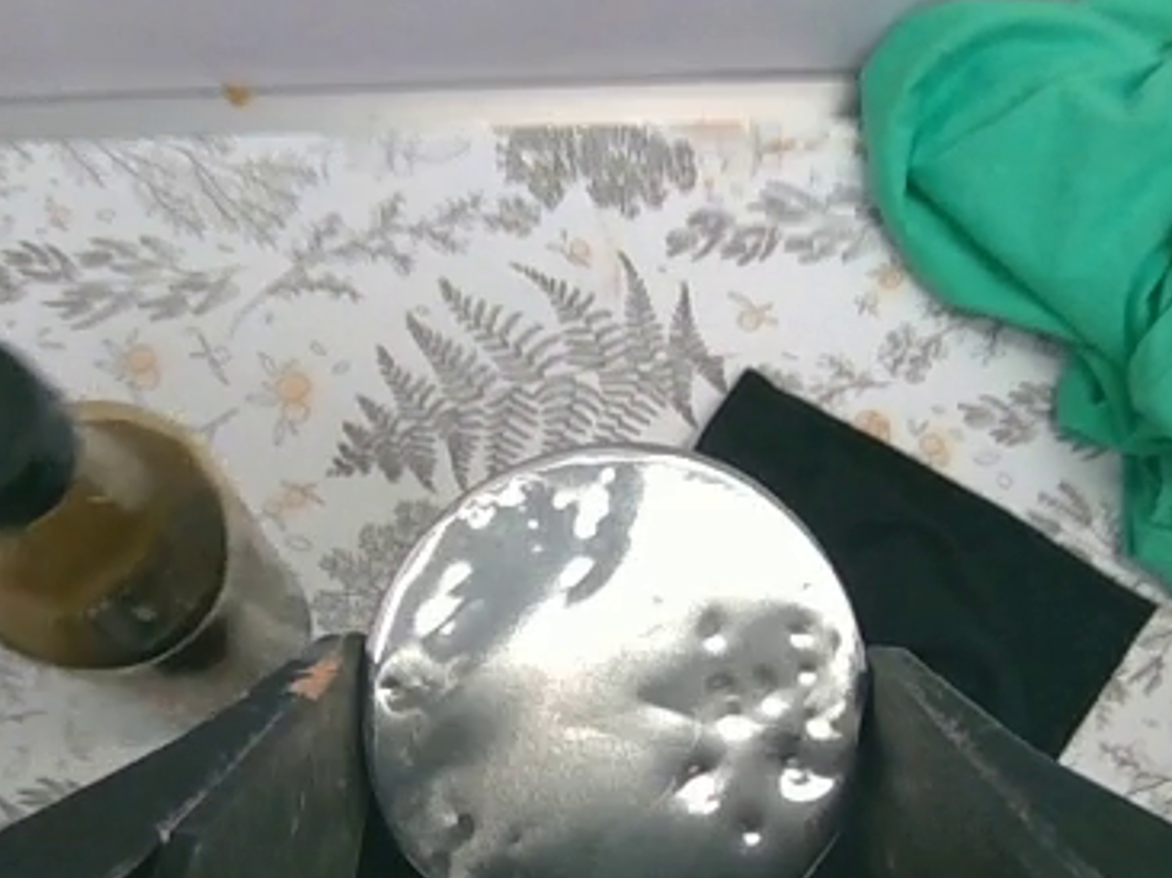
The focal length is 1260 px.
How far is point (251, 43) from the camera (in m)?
0.495
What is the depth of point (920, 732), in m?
0.121
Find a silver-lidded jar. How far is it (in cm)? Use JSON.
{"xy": [619, 652], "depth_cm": 14.0}
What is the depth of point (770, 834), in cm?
13.9
